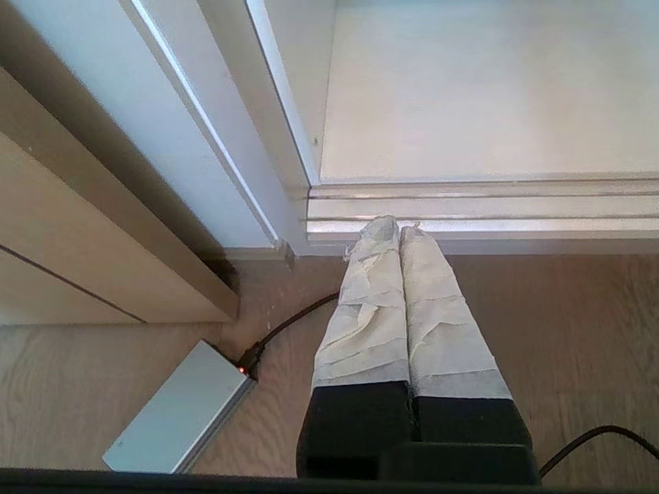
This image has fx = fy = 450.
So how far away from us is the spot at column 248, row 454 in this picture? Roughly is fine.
66 centimeters
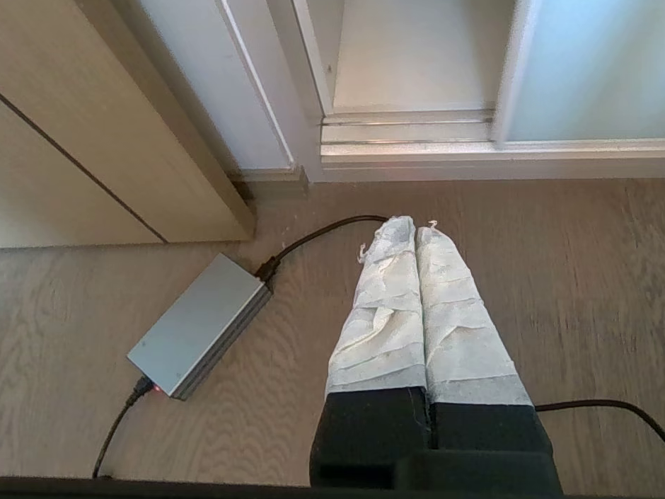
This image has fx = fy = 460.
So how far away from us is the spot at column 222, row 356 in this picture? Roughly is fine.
74 centimeters
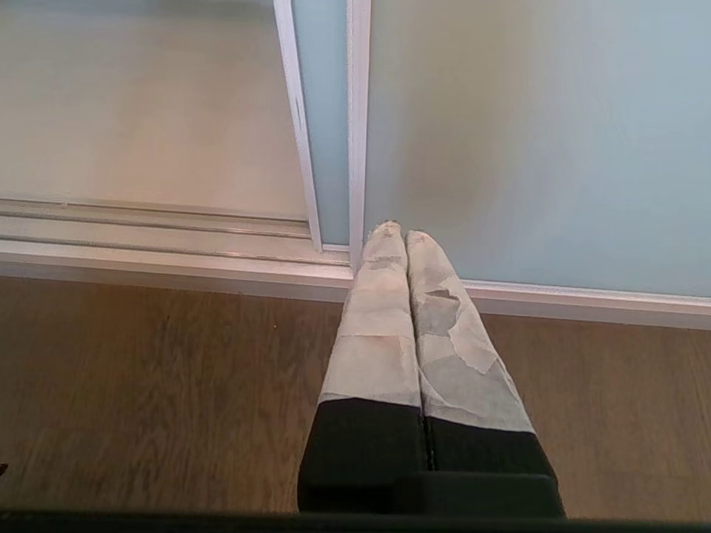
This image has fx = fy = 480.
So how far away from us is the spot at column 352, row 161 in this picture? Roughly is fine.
46 centimeters
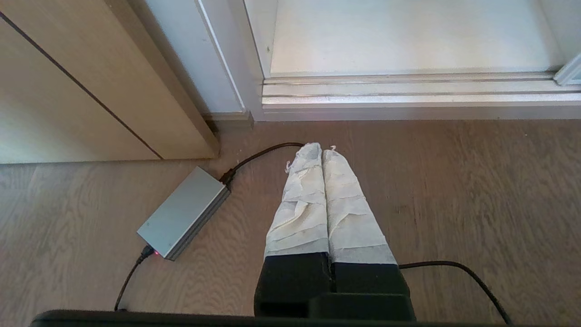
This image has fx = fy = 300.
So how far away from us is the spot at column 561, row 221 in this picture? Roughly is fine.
68 centimeters
